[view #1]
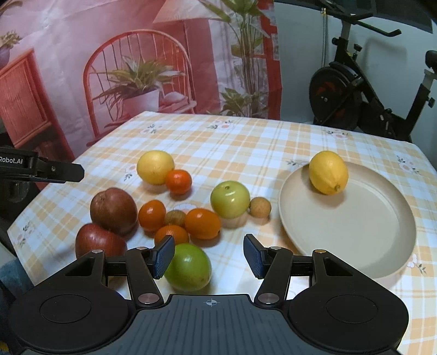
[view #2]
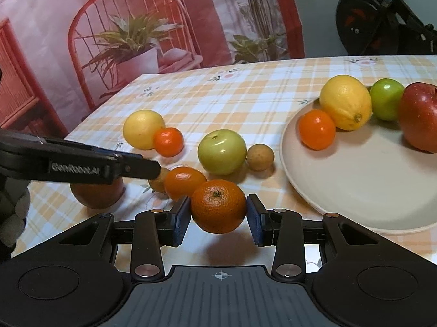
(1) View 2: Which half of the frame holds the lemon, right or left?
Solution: Right.
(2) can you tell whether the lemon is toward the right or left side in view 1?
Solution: Right.
